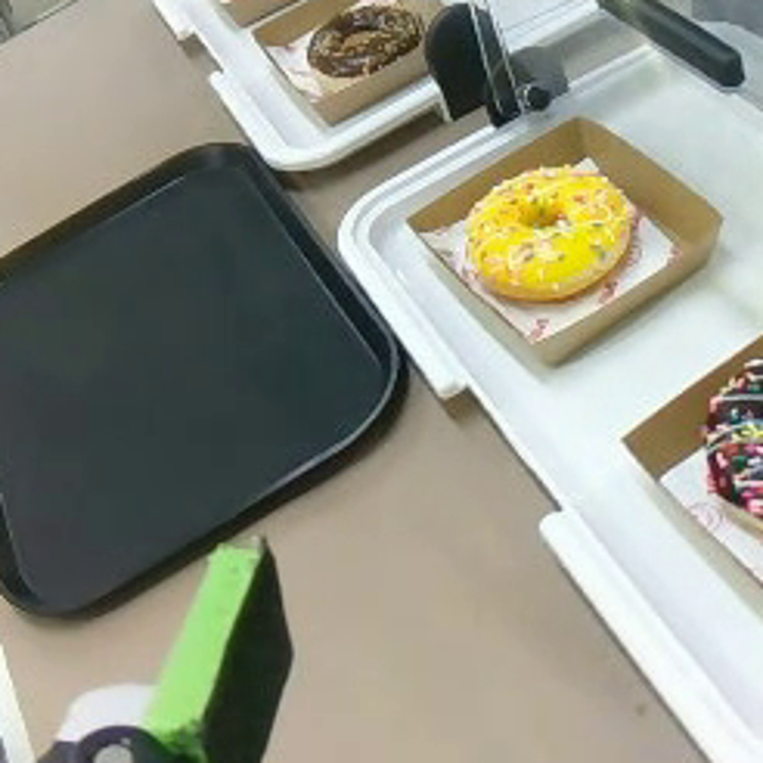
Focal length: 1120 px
[request] Estimate the yellow donut's real width, not how big it looks in the image. Measure in inches.
[reply] 3.5 inches
[request] How far away does the yellow donut sit from the point where this was shot (inches)?
[reply] 23.5 inches
[request] Estimate how far from the lens the black tray is. Measure in inches.
[reply] 25.5 inches
